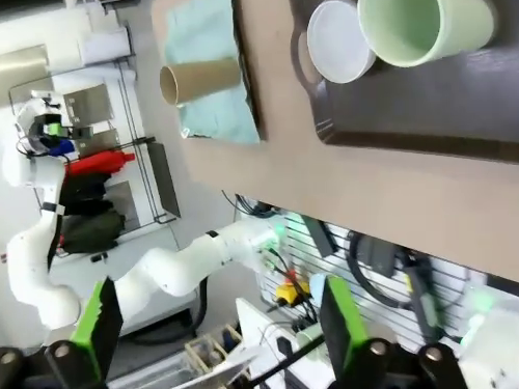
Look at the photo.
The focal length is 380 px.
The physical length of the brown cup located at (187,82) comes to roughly 16.9cm.
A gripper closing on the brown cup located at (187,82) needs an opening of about 7.0cm.
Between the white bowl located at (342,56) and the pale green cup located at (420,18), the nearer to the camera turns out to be the pale green cup.
